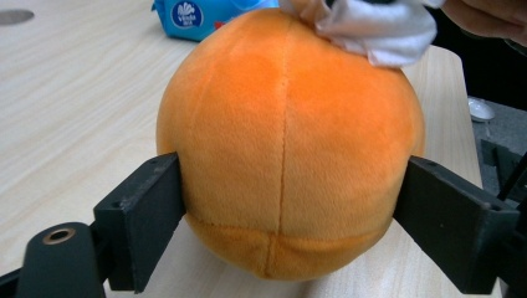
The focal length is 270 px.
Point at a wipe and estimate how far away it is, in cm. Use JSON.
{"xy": [379, 31], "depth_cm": 8.8}
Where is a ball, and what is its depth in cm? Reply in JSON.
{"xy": [286, 124], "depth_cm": 6.8}
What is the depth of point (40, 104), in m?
0.219
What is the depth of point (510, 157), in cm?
119.8
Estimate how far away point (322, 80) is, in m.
0.071
